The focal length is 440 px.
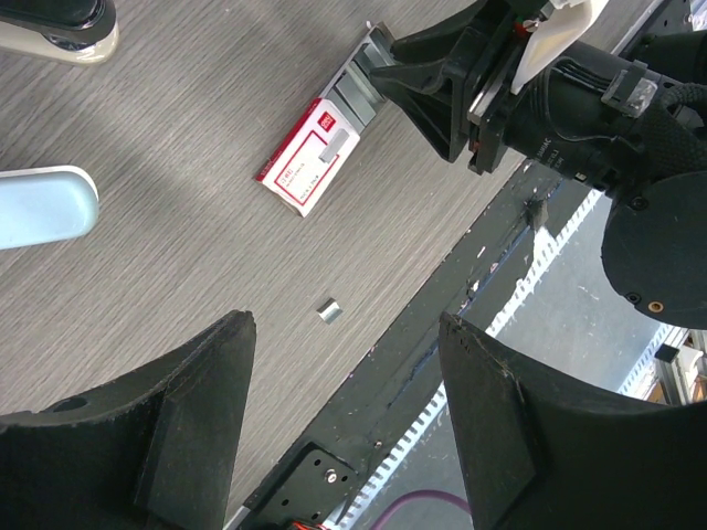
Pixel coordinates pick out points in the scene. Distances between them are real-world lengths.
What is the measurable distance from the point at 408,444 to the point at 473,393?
0.35m

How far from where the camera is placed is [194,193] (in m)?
0.26

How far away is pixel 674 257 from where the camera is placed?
0.453 feet

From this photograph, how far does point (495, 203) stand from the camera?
406 mm

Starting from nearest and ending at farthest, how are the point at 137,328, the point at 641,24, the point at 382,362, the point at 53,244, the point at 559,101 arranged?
the point at 559,101
the point at 53,244
the point at 137,328
the point at 382,362
the point at 641,24

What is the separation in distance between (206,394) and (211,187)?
0.19 metres

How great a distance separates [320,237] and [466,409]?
215mm

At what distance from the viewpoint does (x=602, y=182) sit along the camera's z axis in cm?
20.4

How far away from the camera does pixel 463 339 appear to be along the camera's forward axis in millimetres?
117

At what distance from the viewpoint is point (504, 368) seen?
0.09m

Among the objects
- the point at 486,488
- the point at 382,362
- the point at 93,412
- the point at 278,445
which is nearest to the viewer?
the point at 93,412

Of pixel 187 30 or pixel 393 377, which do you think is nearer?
pixel 187 30

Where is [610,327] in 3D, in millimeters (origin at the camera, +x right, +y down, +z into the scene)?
(359, 84, 603)

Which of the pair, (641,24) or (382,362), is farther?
(641,24)

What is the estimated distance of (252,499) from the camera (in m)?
0.34

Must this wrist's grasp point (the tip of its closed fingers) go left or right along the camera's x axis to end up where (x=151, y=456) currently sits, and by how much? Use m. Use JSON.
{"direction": "left", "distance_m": 0.031}

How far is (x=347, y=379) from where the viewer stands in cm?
36.5

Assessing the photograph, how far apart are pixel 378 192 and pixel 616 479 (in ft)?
0.95

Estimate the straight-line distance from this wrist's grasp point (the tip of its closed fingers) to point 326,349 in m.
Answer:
0.20

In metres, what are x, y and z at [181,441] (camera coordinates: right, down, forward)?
(-0.034, 0.034, 0.085)

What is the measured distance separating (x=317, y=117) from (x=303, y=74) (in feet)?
0.09

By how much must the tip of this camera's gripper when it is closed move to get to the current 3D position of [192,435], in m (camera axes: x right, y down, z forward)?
(-0.031, 0.017, -0.058)

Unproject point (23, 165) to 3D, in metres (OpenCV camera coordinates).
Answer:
(-0.164, -0.051, 0.212)

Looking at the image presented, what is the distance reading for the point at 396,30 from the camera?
30.3 cm

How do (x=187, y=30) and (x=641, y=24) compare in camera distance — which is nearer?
(x=187, y=30)

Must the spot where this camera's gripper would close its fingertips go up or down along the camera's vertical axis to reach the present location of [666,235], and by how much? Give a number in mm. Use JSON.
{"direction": "up", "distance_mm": 28}

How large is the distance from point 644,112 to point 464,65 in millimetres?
79
